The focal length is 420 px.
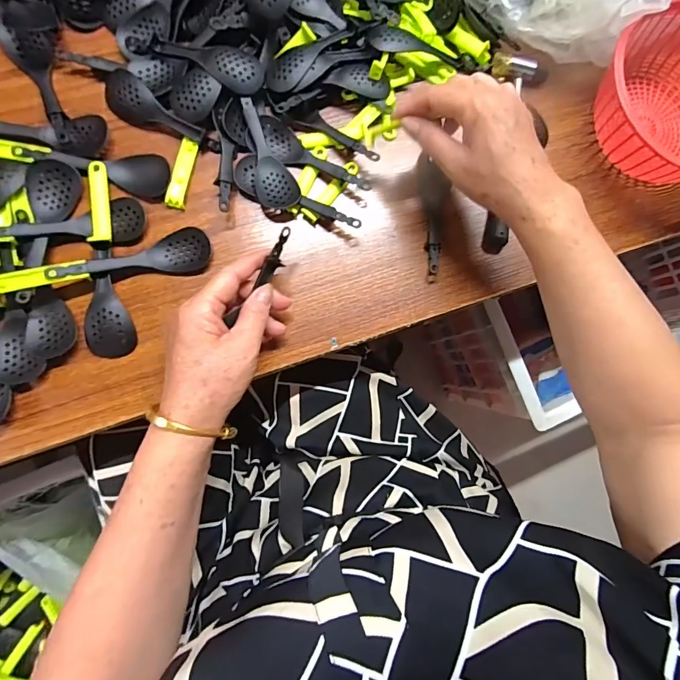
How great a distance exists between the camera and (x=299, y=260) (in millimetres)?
410

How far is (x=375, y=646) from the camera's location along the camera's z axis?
0.206 m

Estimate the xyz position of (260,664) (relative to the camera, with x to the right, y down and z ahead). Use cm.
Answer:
(-3.7, 15.9, 21.4)

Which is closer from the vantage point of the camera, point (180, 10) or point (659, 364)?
point (659, 364)

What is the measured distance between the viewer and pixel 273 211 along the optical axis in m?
0.411

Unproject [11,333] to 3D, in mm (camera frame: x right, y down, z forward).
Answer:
(-279, -7, 391)

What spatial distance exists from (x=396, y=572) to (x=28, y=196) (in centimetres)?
42.7

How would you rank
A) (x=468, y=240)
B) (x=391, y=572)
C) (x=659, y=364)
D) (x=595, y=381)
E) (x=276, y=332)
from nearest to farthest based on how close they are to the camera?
1. (x=391, y=572)
2. (x=659, y=364)
3. (x=595, y=381)
4. (x=276, y=332)
5. (x=468, y=240)

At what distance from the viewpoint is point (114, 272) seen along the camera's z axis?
1.282ft

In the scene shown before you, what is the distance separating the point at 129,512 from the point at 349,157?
0.354 meters

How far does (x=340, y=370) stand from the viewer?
477 millimetres

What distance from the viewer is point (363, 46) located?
0.410 meters

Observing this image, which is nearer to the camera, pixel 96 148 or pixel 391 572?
pixel 391 572

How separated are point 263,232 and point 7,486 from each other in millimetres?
515

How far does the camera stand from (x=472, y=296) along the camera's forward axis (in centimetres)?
41.5

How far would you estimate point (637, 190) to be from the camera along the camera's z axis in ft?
1.412

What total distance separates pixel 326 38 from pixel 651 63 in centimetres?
36.5

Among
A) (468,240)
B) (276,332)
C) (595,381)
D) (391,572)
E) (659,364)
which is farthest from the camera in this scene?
(468,240)

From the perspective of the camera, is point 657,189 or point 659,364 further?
point 657,189

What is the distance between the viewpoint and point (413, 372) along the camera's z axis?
3.645 feet

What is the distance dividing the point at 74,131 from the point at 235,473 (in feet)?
1.269

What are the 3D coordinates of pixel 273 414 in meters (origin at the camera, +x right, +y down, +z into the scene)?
(-0.072, 0.084, 0.490)

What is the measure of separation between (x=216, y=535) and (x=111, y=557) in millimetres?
172
